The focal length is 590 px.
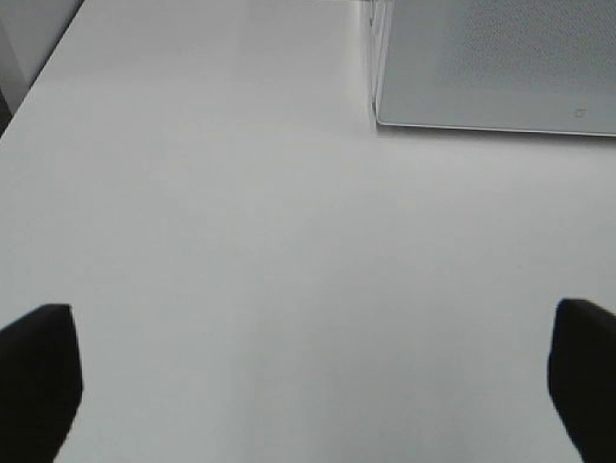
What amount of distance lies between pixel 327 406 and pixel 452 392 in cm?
7.8

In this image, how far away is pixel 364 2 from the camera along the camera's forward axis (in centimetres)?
64.4

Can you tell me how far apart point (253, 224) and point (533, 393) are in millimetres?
225

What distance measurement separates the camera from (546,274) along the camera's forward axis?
42.1 centimetres

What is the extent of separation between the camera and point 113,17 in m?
0.631

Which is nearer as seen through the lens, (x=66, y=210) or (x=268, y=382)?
(x=268, y=382)

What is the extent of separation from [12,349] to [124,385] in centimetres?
29.5

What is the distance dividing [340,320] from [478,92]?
21.6 centimetres

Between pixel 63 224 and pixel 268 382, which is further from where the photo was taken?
pixel 63 224

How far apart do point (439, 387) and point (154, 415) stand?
17.4 centimetres

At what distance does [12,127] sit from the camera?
1.715ft

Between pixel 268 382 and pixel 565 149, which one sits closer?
pixel 268 382

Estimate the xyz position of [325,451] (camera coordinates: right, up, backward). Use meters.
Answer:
(0.010, -0.126, -0.349)

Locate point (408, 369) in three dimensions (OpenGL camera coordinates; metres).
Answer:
(0.064, -0.087, -0.379)

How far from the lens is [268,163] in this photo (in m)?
0.492

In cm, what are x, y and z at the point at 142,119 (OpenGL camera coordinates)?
(-15.0, 10.1, -52.9)

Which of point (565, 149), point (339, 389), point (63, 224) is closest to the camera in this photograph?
point (339, 389)

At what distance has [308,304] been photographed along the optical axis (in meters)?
0.409

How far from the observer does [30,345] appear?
103 mm

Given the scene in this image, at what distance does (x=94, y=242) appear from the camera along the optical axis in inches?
17.47

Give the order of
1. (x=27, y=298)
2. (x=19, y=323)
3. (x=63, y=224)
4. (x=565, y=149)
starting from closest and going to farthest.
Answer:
1. (x=19, y=323)
2. (x=27, y=298)
3. (x=63, y=224)
4. (x=565, y=149)

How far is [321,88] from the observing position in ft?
1.814
